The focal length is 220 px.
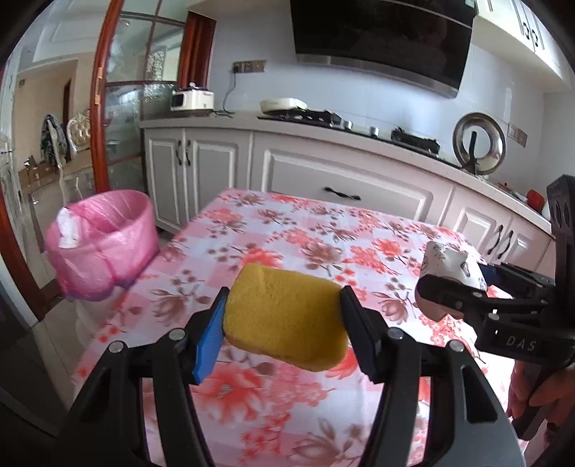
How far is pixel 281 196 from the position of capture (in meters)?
0.62

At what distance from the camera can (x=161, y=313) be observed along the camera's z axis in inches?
9.54

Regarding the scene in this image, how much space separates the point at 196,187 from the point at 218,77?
0.93 metres

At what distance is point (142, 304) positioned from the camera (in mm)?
245

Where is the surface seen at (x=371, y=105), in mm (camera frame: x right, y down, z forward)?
(463, -721, 1000)

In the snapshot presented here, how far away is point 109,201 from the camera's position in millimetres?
373

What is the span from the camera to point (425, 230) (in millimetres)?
561

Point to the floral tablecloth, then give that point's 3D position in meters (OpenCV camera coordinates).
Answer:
(323,244), at (0.071, 0.016, 0.425)

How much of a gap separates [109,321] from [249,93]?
4.784ft

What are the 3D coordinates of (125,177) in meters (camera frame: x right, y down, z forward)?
(-1.054, -0.382, 1.125)

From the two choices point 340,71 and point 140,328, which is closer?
point 140,328

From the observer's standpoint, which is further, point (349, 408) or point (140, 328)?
point (140, 328)

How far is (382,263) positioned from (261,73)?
1356 millimetres

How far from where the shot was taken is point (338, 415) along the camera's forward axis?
0.535ft

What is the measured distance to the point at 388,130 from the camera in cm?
102.7

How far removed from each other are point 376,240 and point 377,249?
39 mm

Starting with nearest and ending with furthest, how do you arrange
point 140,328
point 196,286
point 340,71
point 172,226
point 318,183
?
point 140,328
point 196,286
point 318,183
point 340,71
point 172,226

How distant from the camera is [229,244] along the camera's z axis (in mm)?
392
